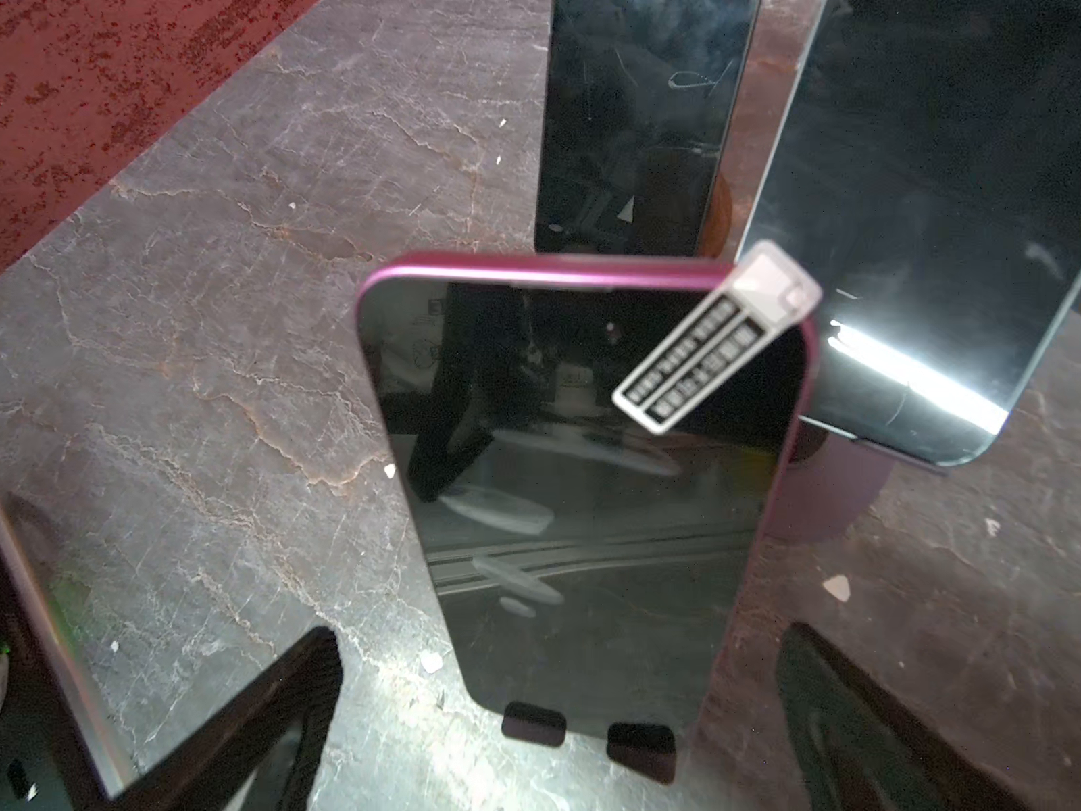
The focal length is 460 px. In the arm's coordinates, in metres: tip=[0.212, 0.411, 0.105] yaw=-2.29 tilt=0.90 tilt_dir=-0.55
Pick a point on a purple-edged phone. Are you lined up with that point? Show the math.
Purple-edged phone: pixel (586, 505)
Spot straight below the gripper: (568, 646)
Gap right in the picture ≈ 0.012 m
Gap up in the picture ≈ 0.025 m
Picture right, in the arm's axes = (cos(yaw), sin(yaw)) = (cos(-2.29), sin(-2.29)) = (-0.659, -0.752)
Picture up, in the arm's axes = (-sin(yaw), cos(yaw)) = (0.752, -0.659)
Move = gap right × picture right + gap up × picture up = 0.012 × (-0.659, -0.752) + 0.025 × (0.752, -0.659) = (0.011, -0.025) m
Target = tip + move = (0.212, 0.411) + (0.011, -0.025) = (0.223, 0.386) m
Distance to move = √(0.011² + (-0.025)²) = 0.027 m
Lined up (within 0.02 m)? 0.027 ≥ 0.02, so no
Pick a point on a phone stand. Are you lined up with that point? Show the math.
Phone stand: pixel (534, 725)
Spot straight below the gripper: (568, 646)
Gap right in the picture ≈ -0.020 m
Gap up in the picture ≈ -0.024 m
Picture right, in the arm's axes = (cos(yaw), sin(yaw)) = (cos(-2.29), sin(-2.29)) = (-0.659, -0.752)
Picture up, in the arm's axes = (-sin(yaw), cos(yaw)) = (0.752, -0.659)
Move = gap right × picture right + gap up × picture up = -0.020 × (-0.659, -0.752) + (-0.024) × (0.752, -0.659) = (-0.005, 0.031) m
Target = tip + move = (0.212, 0.411) + (-0.005, 0.031) = (0.207, 0.442) m
Distance to move = √((-0.005)² + 0.031²) = 0.031 m
Lined up (within 0.02 m)? 0.031 ≥ 0.02, so no
